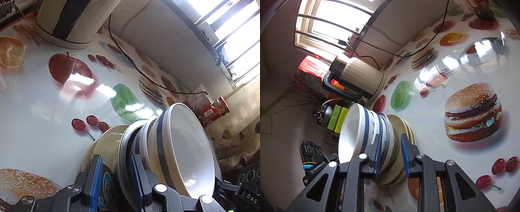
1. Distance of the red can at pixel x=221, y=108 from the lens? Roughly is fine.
47 cm
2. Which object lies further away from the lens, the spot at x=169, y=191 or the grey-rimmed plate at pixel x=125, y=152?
the grey-rimmed plate at pixel x=125, y=152
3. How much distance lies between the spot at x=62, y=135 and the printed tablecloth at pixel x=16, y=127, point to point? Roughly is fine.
6 cm
